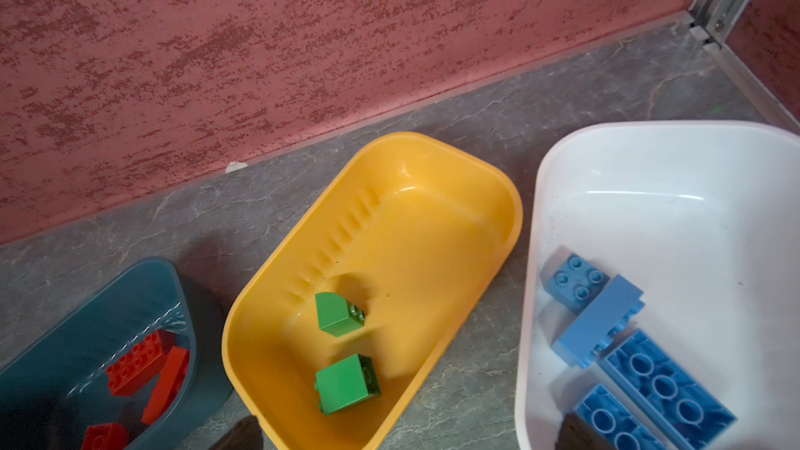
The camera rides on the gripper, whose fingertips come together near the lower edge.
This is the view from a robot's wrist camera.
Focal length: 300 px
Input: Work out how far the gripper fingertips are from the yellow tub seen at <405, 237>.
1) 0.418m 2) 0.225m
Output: 2
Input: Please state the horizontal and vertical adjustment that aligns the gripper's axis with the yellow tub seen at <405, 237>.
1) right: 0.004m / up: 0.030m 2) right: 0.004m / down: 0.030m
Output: 2
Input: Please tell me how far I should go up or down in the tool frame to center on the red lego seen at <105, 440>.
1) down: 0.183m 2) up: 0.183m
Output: 1
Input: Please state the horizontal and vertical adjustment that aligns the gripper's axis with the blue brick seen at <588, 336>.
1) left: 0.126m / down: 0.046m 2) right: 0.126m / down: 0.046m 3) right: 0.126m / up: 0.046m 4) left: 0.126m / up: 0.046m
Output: 2
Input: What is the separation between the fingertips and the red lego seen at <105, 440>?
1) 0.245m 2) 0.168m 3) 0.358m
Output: 3
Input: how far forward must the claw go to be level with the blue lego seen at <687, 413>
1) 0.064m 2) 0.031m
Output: 1
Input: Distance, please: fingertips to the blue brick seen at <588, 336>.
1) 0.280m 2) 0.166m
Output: 2
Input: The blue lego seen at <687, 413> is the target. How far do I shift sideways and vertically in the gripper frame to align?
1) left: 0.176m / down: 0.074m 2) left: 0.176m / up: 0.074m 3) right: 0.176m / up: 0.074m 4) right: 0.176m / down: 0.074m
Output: 4
